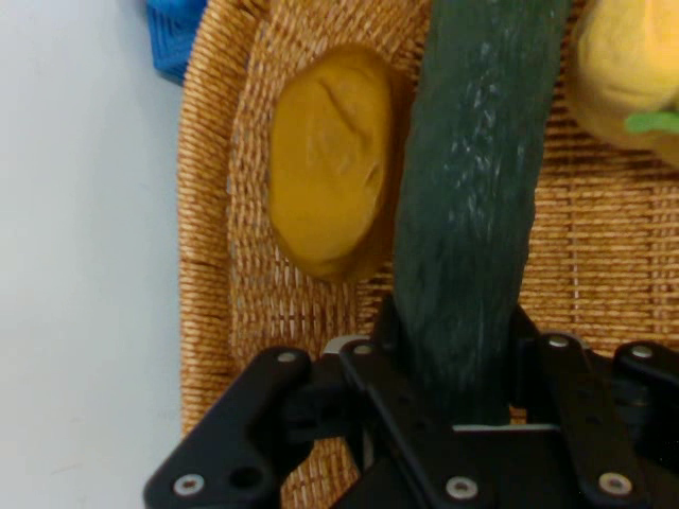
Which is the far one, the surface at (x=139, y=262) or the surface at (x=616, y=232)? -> the surface at (x=139, y=262)
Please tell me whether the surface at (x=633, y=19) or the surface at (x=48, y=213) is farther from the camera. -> the surface at (x=48, y=213)
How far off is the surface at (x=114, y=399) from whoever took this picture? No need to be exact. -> around 15 in
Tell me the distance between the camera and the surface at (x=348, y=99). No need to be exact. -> around 9 in
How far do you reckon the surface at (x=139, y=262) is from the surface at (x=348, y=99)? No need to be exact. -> around 10 in
